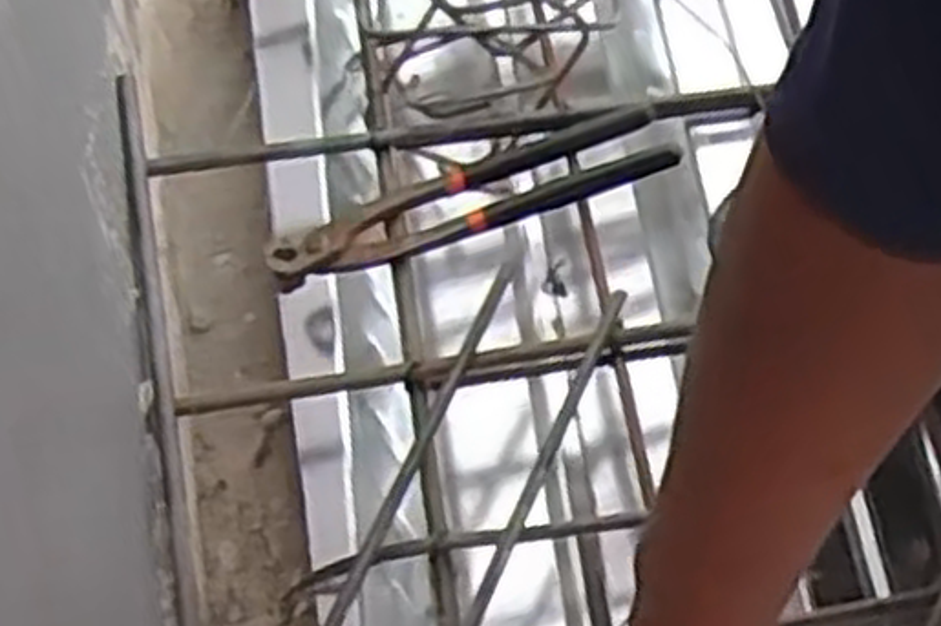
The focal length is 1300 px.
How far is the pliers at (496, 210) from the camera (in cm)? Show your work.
Opposite edges: (267, 257), (663, 122)
Real size parallel to the image plane ≈ 22.5 cm
Size in pixels = √((663 - 267)² + (257 - 122)²) = 418 px
Distance from the camera = focal length × real size / size in pixels = 1300 × 22.5 / 418 = 70.0 cm
